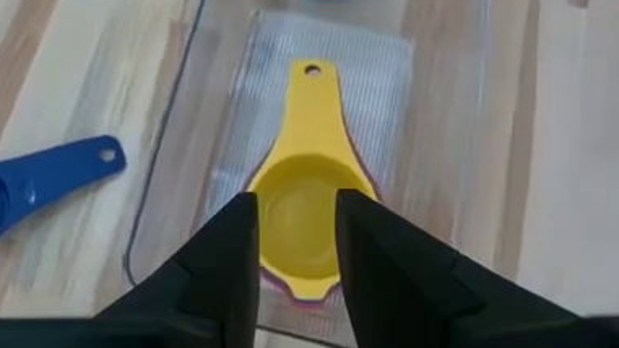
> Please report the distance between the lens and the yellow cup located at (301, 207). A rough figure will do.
The depth is 0.32m.
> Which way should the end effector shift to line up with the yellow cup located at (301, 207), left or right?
That's right.
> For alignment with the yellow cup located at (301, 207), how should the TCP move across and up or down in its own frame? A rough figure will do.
Shift 0.02m right and 0.10m down.
